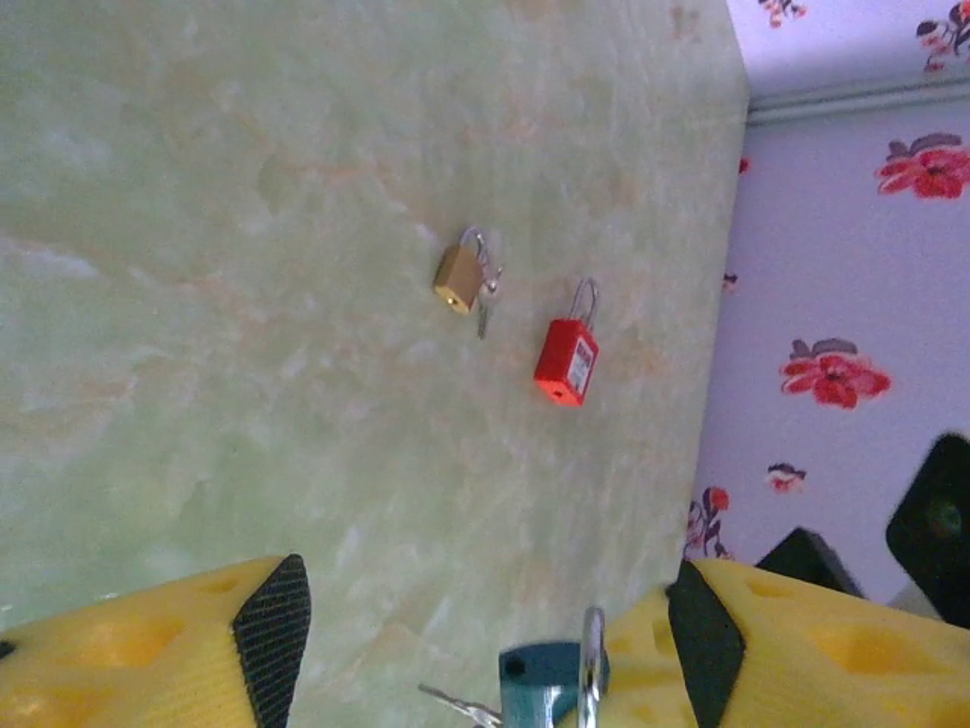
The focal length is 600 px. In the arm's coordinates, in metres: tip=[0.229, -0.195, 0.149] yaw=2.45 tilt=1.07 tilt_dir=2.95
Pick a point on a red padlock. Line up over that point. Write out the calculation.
Red padlock: pixel (570, 349)
Going straight down, the gripper lands at: (92, 443)
Error right in the image ≈ 0.264 m
Error up in the image ≈ 0.018 m
Image right, in the arm's axes = (cos(yaw), sin(yaw)) = (cos(2.45), sin(2.45)) = (-0.770, 0.638)
Image up, in the arm's axes = (-sin(yaw), cos(yaw)) = (-0.638, -0.770)
Move = error right × image right + error up × image up = 0.264 × (-0.770, 0.638) + 0.018 × (-0.638, -0.770) = (-0.215, 0.155) m
Target = tip + move = (0.229, -0.195) + (-0.215, 0.155) = (0.014, -0.040) m
Distance to move = √((-0.215)² + 0.155²) = 0.265 m
Lined up before the move (within 0.02 m)? 0.265 ≥ 0.02, so no
